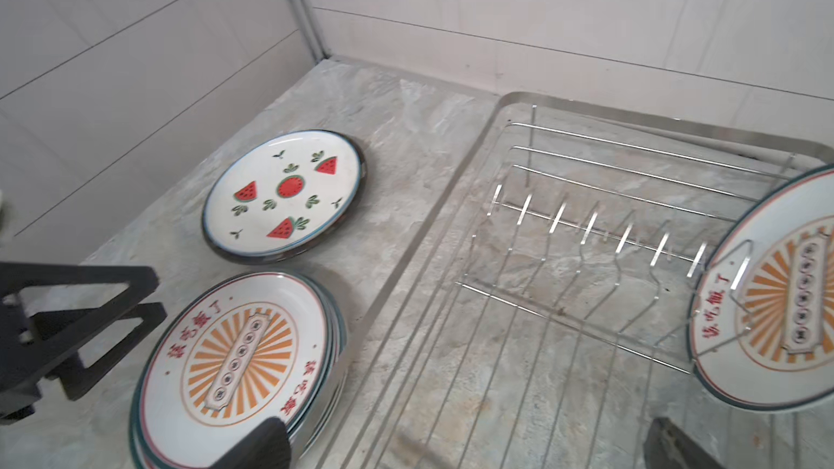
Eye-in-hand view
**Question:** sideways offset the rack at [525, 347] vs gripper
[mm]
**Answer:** I'd say 70 mm right.

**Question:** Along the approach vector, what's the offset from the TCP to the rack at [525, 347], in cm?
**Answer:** It's 20.9 cm.

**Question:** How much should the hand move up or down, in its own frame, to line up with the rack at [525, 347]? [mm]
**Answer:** Go 169 mm down.

